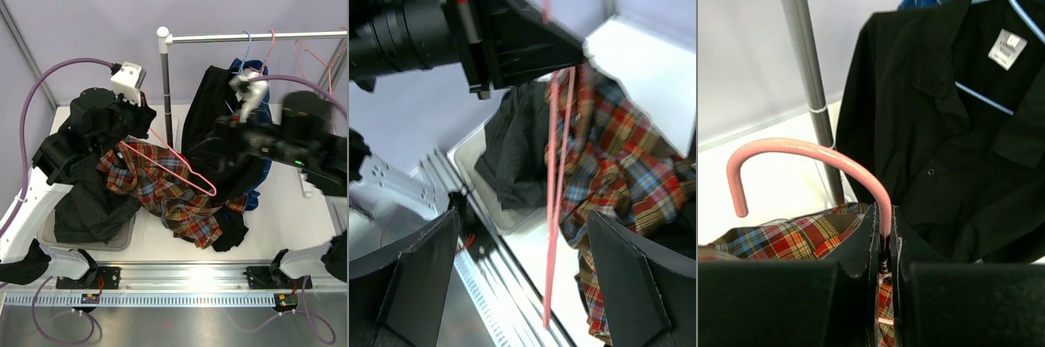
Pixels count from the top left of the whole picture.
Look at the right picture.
Is the surface at 899,90 at less than 200 mm from the camera?
=> Nope.
Depth reading at the surface at 1008,262?
=> 409 mm.
What's the distance from my viewpoint to the surface at 1020,103?
=> 299 mm.
Find the real distance, not the image one, between the surface at 1026,69 and the surface at 1008,262.
=> 277 mm.
distance from the surface at 899,90 to the surface at 1025,110?
=> 178 mm.
Which one is closer to the lens, the surface at 830,16 or the surface at 1025,110, in this image?
=> The surface at 1025,110.
which one closer to camera, the surface at 836,93 or the surface at 1026,69?
=> The surface at 1026,69.
How long would a straight line from the surface at 830,16 to the surface at 836,93 be?
=> 219 mm.
